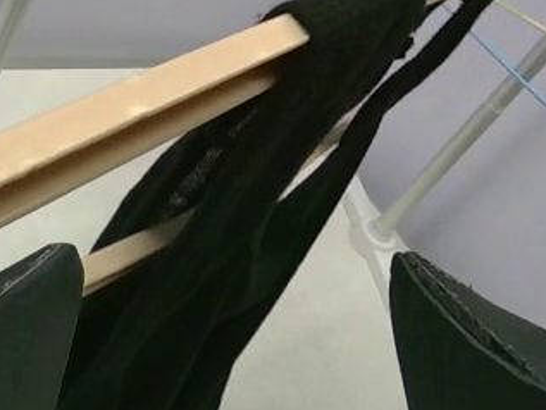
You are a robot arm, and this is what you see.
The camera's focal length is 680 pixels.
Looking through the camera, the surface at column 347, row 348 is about 761mm away.
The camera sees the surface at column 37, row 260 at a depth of 131mm.
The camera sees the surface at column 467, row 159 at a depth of 943mm.
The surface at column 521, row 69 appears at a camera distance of 716mm.
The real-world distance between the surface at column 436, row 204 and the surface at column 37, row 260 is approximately 899mm.
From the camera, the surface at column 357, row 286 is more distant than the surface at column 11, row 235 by 212mm.
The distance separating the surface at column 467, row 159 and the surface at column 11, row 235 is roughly 609mm.
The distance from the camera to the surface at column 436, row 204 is 985mm.
